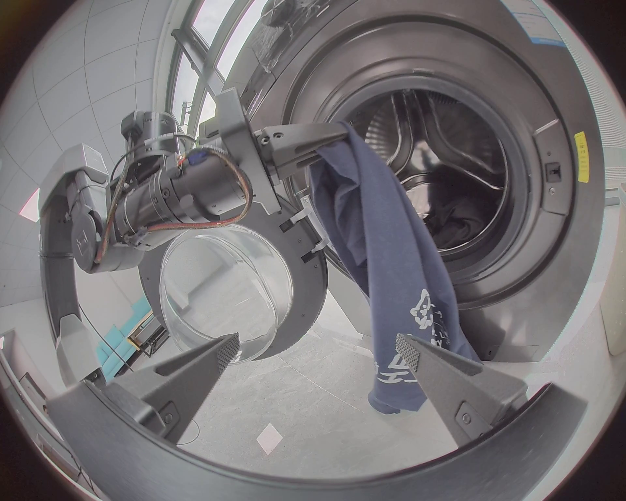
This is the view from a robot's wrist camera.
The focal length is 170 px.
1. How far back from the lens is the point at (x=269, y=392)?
approx. 0.544 m
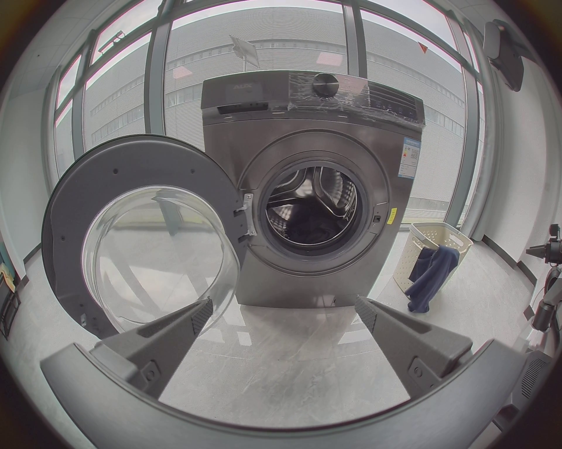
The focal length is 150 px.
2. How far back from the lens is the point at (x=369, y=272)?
approx. 0.516 m
